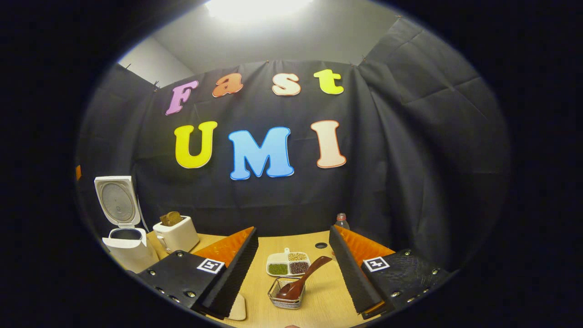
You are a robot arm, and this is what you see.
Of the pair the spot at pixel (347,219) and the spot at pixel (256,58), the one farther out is the spot at pixel (256,58).
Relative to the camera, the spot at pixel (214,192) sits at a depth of 0.790 m.
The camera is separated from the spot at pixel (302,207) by 0.799 m.
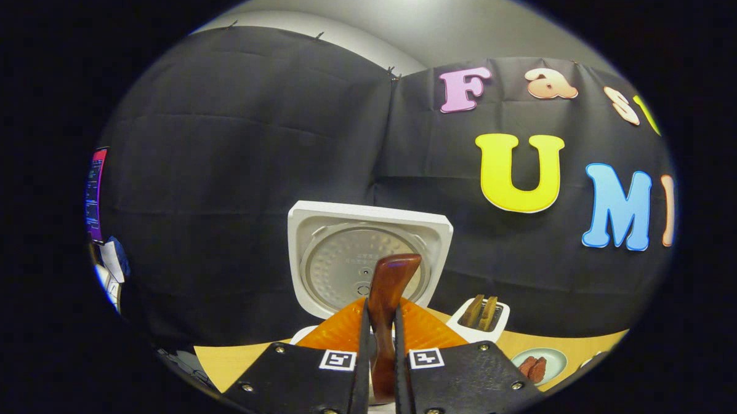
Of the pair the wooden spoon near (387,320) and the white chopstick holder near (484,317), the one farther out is the white chopstick holder.
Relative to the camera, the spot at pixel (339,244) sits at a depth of 0.279 m.
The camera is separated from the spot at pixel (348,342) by 0.072 m.
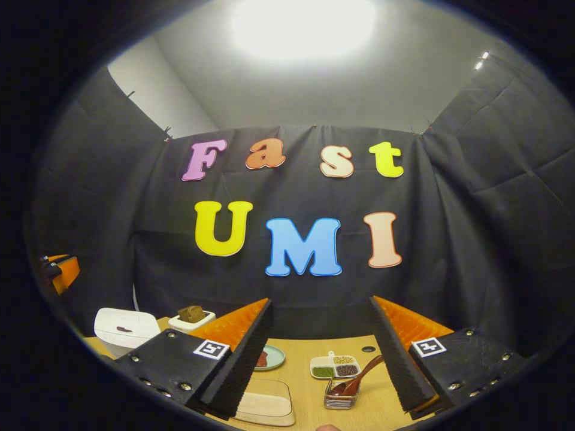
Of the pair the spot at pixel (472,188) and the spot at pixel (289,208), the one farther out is the spot at pixel (289,208).
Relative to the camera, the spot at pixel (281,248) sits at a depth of 0.941 m.
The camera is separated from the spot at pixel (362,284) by 0.817 m.
